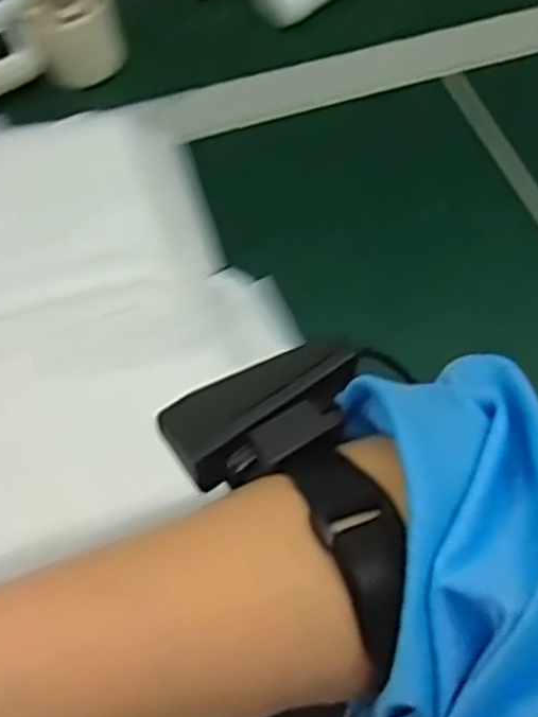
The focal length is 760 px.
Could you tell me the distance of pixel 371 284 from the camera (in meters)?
0.548

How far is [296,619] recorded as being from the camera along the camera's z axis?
200 millimetres

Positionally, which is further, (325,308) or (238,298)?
(325,308)

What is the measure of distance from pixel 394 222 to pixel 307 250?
2.70 inches

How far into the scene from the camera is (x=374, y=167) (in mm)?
535

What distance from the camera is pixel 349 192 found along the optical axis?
547 millimetres

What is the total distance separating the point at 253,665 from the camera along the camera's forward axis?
0.195 m

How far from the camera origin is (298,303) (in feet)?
1.869

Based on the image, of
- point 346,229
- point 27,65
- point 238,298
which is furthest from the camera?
point 346,229

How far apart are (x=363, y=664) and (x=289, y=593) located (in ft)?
0.108

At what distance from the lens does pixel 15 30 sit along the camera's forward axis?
49.1 cm

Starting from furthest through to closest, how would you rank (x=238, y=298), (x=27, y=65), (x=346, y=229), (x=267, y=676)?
(x=346, y=229)
(x=27, y=65)
(x=238, y=298)
(x=267, y=676)

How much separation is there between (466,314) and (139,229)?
0.730 feet

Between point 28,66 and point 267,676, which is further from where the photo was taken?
point 28,66

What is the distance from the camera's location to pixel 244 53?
0.605 metres

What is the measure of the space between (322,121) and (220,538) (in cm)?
40.8

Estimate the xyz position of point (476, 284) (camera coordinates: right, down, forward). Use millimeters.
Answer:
(137, -49, 507)

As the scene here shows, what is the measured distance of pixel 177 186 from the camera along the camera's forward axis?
468mm

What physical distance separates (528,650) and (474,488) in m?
0.043

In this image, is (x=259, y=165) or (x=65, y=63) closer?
(x=65, y=63)

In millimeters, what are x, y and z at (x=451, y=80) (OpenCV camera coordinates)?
(130, -199, 547)

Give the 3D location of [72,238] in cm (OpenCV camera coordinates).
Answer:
(-12.0, -7.4, 45.8)

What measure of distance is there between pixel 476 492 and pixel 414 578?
0.030 m
